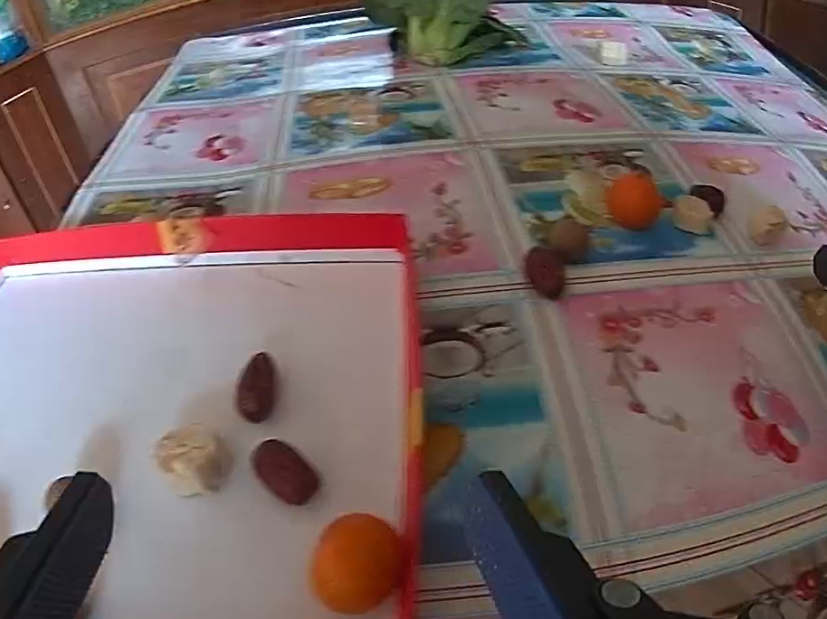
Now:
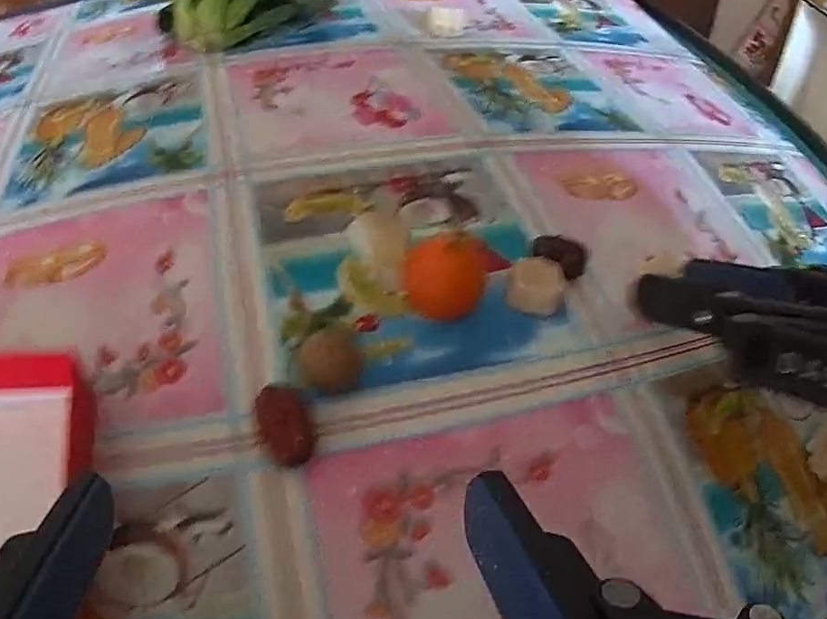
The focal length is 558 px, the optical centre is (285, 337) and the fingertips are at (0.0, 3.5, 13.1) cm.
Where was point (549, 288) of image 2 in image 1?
[703, 216]
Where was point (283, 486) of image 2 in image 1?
[546, 309]
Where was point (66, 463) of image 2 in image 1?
[406, 283]
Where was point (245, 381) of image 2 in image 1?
[511, 254]
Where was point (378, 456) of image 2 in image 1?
[604, 298]
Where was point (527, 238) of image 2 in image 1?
[683, 190]
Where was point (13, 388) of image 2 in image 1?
[350, 244]
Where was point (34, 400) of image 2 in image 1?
[368, 252]
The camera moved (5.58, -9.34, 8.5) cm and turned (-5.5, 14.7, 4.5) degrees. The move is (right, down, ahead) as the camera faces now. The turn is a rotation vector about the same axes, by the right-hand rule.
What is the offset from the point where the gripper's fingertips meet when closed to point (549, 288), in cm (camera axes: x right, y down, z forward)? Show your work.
Match in image 1: (703, 216)
Lens distortion: too large to triangulate
Depth by eye: about 20.6 cm
Right of the camera: about 10.6 cm
Down from the camera: about -1.9 cm
Offset = (right, down, depth) - fingertips = (10.6, -1.9, 20.6) - (0.0, 3.5, 13.1) = (10.6, -5.4, 7.5) cm
Between the fingers? no
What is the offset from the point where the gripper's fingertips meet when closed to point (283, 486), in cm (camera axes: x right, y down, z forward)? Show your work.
Match in image 1: (546, 309)
Lens distortion: significant, but it mostly cancels in the depth
With the camera's turn undone = (546, 309) rotated by (5.5, -14.7, -4.5) degrees = (384, 245)
Shift in y = 245 - 486 = -241 px
Pixels from centre = 245 - 337 = -92 px
Depth = (focal length * move down - pixels from centre * move ahead) / shift = (558 * (-9.34) - (-92) * 8.5) / (-241) = (-5211.72 - (-782)) / (-241) = -4429.72 / (-241) = 18.4 cm
Right of the camera: about -0.1 cm
Down from the camera: about 5.1 cm
Offset = (right, down, depth) - fingertips = (-0.1, 5.1, 18.4) - (0.0, 3.5, 13.1) = (-0.1, 1.6, 5.3) cm
Between the fingers? no
